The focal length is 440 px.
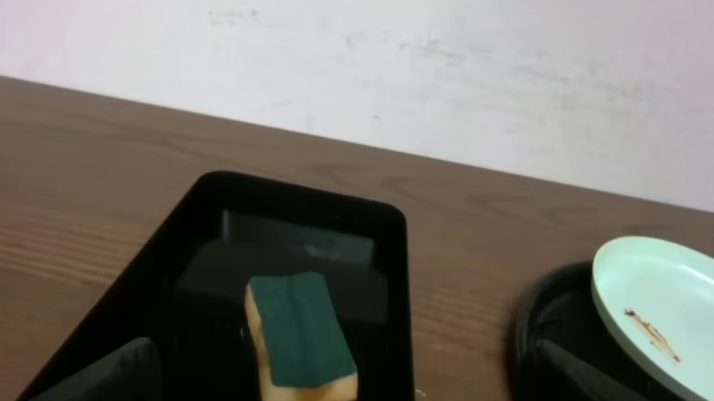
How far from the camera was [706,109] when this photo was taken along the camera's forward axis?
0.578m

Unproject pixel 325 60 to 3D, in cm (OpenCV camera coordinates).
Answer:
(-4.1, -18.0, 56.8)

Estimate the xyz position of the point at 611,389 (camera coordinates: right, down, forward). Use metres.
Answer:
(0.041, 0.030, 0.071)

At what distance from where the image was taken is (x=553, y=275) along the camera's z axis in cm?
40.4

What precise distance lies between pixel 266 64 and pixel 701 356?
1.784 feet

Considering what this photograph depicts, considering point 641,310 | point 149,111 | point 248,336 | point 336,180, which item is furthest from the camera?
point 149,111

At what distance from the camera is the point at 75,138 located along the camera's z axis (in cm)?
48.4

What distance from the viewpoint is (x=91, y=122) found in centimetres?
52.5

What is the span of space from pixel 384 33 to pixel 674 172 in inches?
17.61

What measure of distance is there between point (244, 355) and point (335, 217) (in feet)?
0.506

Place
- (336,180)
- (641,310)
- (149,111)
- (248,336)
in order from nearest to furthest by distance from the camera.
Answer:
(248,336) → (641,310) → (336,180) → (149,111)

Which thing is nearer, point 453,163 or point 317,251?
point 317,251

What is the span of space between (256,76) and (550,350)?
560mm

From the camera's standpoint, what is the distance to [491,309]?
37.5cm

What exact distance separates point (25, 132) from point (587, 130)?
0.689 metres

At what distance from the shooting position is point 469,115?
59.6cm

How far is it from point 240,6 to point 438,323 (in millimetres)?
440

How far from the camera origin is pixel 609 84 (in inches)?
22.33

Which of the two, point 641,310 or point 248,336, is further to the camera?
point 641,310

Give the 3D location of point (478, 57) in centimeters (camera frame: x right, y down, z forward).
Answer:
(15.2, -17.9, 55.8)

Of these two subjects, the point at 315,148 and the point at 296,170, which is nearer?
the point at 296,170

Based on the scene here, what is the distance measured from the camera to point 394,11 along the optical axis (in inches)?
21.10

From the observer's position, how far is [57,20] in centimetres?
56.0
